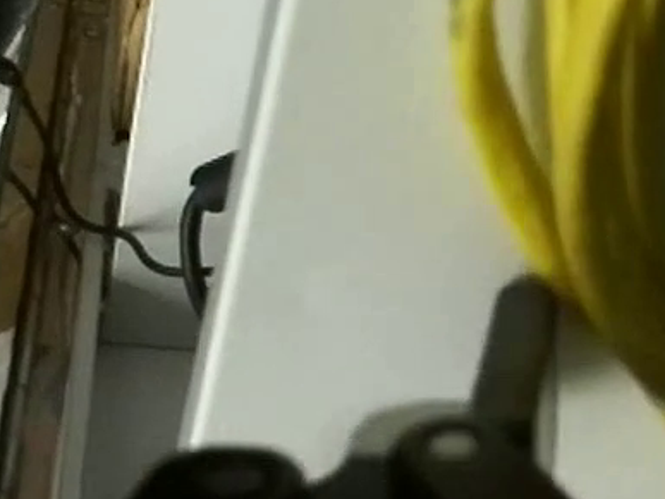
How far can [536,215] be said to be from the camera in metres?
0.15

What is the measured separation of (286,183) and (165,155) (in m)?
0.41

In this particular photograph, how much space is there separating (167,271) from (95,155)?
12.5cm

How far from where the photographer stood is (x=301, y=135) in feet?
0.52

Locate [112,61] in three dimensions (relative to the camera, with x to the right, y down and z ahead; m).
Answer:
(-0.122, -0.108, 0.773)

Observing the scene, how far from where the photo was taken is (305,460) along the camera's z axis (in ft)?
0.59

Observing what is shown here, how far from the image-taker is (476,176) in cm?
15.8

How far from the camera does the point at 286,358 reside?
17.2 centimetres

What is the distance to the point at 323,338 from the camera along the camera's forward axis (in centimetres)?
17.0

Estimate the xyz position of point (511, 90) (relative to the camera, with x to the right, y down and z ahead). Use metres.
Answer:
(0.021, -0.019, 0.148)

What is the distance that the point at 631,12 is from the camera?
0.452 feet

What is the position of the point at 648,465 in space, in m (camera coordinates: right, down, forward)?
(0.046, 0.032, 0.181)

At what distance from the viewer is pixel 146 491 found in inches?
4.65

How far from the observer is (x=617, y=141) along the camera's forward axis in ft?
0.48

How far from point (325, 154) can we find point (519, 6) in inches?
1.18
